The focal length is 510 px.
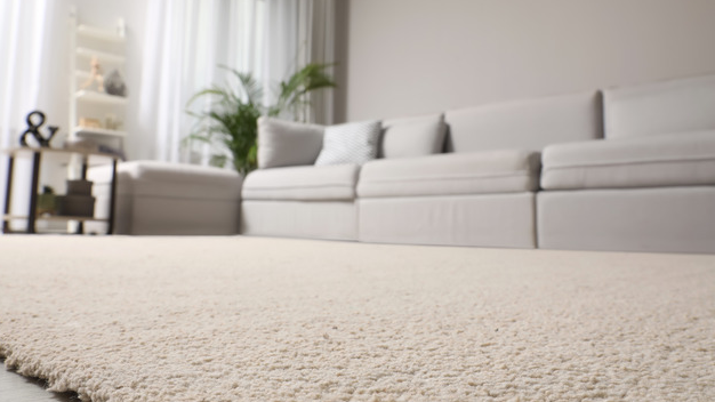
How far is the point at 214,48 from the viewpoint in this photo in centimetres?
415

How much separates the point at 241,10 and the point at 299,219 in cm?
243

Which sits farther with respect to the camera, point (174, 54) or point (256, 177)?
point (174, 54)

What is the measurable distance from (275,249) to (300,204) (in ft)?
3.58

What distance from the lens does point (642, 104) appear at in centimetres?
244

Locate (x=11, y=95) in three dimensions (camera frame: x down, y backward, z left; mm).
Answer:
(-654, -3277, 2141)

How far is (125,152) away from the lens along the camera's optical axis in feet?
12.4

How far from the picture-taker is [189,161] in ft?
13.2

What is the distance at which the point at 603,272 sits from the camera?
1.00 meters

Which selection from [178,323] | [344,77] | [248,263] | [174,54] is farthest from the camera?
[344,77]

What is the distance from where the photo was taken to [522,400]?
0.25 m

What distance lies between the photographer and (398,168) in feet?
7.81

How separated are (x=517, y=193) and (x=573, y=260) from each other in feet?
2.47

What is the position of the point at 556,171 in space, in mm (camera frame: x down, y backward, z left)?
(-113, -1981, -777)

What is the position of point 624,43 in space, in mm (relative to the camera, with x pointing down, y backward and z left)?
(-978, -3166, -1663)

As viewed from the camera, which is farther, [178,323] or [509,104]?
[509,104]

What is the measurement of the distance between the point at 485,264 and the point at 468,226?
3.16ft

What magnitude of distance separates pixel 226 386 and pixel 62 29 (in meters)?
4.04

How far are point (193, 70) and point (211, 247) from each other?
8.84ft

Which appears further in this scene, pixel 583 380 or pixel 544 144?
pixel 544 144

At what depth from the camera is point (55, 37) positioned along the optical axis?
3.54m

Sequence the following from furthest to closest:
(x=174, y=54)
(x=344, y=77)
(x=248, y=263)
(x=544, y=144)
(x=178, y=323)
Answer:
(x=344, y=77) → (x=174, y=54) → (x=544, y=144) → (x=248, y=263) → (x=178, y=323)

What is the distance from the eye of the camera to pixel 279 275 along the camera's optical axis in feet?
2.86
